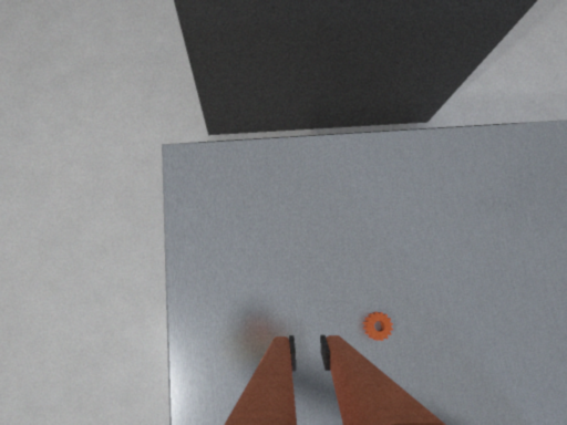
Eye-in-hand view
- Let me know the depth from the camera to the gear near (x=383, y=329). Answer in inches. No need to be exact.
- It's about 15 inches away.
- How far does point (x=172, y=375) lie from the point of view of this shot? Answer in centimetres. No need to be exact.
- 36 centimetres, roughly.
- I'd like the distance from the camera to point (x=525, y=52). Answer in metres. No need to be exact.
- Approximately 1.28 metres.
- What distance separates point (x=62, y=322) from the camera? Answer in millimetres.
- Roughly 1003 millimetres from the viewpoint.
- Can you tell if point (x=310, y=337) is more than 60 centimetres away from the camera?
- no
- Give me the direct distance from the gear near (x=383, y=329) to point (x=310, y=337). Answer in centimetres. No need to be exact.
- Somewhere around 7 centimetres.
